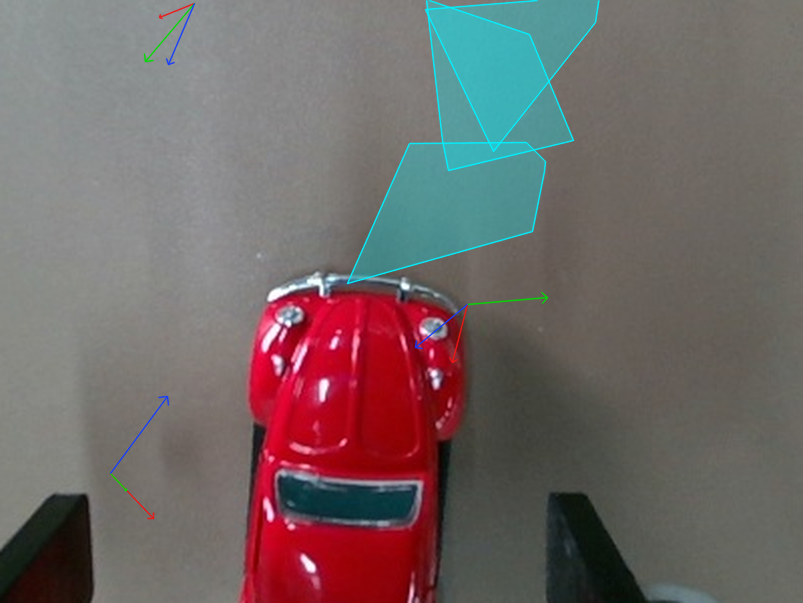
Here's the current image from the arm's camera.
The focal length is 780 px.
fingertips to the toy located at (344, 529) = 0.027 m
